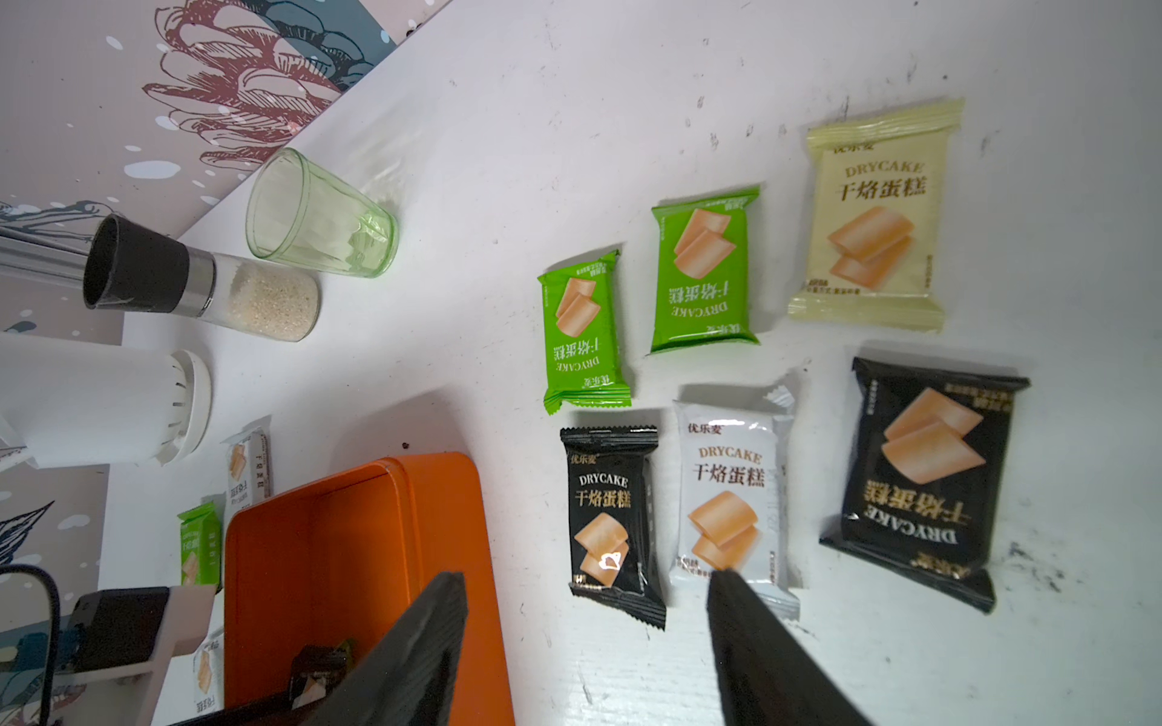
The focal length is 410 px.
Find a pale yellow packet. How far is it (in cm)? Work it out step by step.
Pixel: (877, 157)
Opposite edges: (865, 323), (884, 114)
Size in pixels = √((884 - 865)² + (323 - 114)²) = 210 px
True size ≈ 8.4 cm
Distance from the camera = focal length · true size / size in pixels = 410 · 8.4 / 210 = 16.4 cm
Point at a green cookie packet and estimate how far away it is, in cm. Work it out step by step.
Pixel: (583, 361)
Opposite edges: (576, 265), (587, 407)
Size in pixels = √((587 - 576)² + (407 - 265)²) = 142 px
True size ≈ 7.6 cm
Distance from the camera = focal length · true size / size in pixels = 410 · 7.6 / 142 = 21.9 cm
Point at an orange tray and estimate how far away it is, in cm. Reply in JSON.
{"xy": [341, 548], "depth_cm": 31.4}
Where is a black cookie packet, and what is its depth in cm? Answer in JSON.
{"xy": [934, 421], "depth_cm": 15.3}
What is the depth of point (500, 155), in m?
0.29
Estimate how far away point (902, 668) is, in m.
0.16
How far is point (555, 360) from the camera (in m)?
0.23
